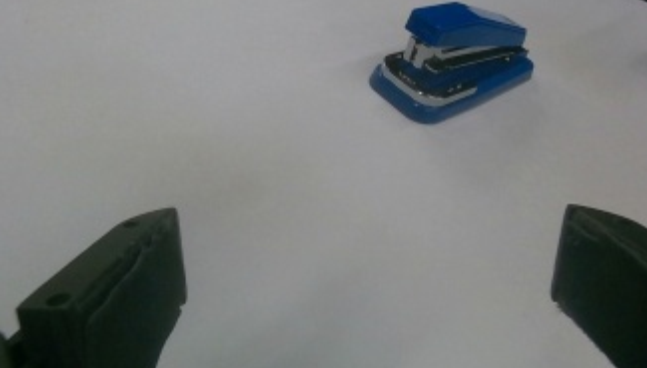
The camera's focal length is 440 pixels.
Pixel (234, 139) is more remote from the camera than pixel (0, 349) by 17.6 centimeters.
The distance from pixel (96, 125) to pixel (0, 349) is 18.8 centimeters.
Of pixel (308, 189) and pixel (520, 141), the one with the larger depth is pixel (520, 141).
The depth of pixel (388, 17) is 36.7 centimeters.
